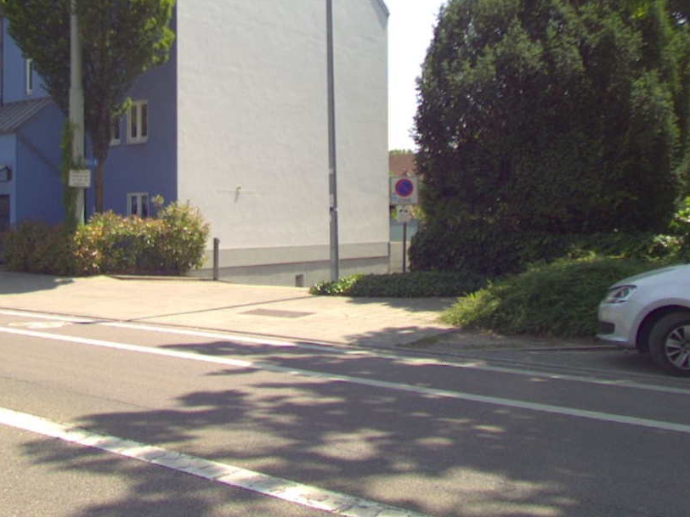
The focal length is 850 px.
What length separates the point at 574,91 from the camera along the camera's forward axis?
602 inches

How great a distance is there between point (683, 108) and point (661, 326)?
9.17 metres

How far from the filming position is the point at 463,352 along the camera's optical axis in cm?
1034

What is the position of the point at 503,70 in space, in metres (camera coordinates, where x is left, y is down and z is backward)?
(-2.81, -3.32, -15.69)

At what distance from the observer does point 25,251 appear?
21.4 m

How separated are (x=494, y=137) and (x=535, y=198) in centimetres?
139

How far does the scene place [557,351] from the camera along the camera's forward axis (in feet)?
34.4

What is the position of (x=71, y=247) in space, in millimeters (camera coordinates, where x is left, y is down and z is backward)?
(6820, -239, -20487)

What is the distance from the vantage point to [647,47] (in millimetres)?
16237

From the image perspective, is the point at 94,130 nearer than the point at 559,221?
No

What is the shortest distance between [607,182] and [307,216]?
47.7 feet

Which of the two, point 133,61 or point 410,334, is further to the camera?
point 133,61

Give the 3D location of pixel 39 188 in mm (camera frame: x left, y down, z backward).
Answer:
(9286, -2023, -24749)

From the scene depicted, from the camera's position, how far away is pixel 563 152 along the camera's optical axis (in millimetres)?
15577

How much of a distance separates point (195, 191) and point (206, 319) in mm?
11516

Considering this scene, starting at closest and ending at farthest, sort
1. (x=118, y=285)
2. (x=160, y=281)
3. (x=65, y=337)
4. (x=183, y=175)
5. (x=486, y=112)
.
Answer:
1. (x=65, y=337)
2. (x=486, y=112)
3. (x=118, y=285)
4. (x=160, y=281)
5. (x=183, y=175)

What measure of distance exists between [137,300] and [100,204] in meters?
7.15

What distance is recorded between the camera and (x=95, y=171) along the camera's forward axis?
22.4 meters

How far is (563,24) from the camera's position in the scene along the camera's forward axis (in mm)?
15793

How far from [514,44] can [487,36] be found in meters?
1.02

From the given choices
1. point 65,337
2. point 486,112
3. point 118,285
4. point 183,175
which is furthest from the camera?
point 183,175

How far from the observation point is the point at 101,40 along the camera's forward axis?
19876 mm

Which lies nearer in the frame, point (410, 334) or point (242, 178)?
point (410, 334)
